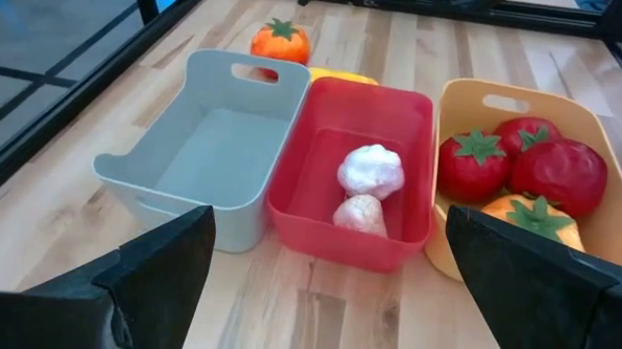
* **L/R of the orange fruit at (533, 218) w.r.t. gripper:** Right
* **the orange fruit at (533, 218) along-axis offset from the gripper tips:** 13.3 cm
